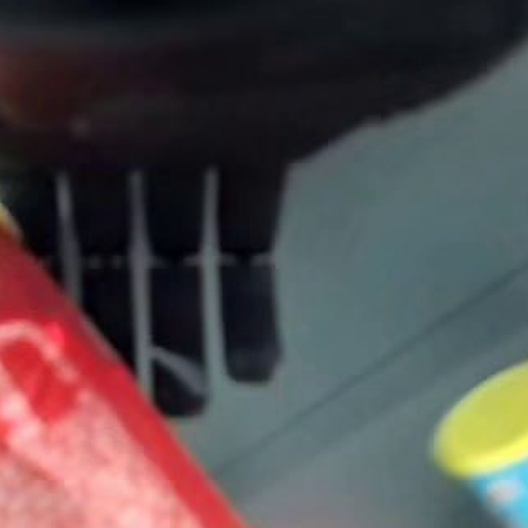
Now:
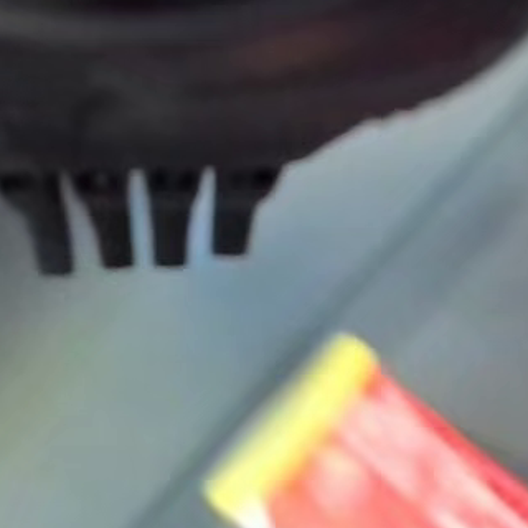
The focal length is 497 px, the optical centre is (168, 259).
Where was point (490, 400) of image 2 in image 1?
[415, 486]
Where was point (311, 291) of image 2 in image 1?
[311, 396]
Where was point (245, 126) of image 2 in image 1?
on the gripper
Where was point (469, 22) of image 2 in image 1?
on the gripper
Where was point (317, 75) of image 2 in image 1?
on the gripper
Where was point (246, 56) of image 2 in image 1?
on the gripper
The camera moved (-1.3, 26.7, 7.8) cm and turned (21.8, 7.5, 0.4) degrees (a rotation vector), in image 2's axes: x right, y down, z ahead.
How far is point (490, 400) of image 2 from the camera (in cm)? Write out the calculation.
Same point in image 1: (415, 486)
Lens distortion: small
Corrected for the turn = (415, 486) rotated by (-21.8, -7.5, -0.4) degrees = (400, 749)
Disparity in y = 749 - 400 = 349 px
Pixels from centre = 749 - 259 = 490 px
Depth = (focal length · move down - pixels from centre · move ahead) / disparity = (497 · 26.7 - 490 · 7.8) / 349 = (13269.9 - 3822) / 349 = 9447.9 / 349 = 27.1 cm
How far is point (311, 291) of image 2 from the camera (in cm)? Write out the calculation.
Same point in image 1: (311, 396)
Lens distortion: small
Corrected for the turn = (311, 396) rotated by (-21.8, -7.5, -0.4) degrees = (266, 626)
Disparity in y = 626 - 291 = 335 px
Pixels from centre = 626 - 259 = 367 px
Depth = (focal length · move down - pixels from centre · move ahead) / disparity = (497 · 26.7 - 367 · 7.8) / 335 = (13269.9 - 2862.6) / 335 = 10407.3 / 335 = 31.1 cm
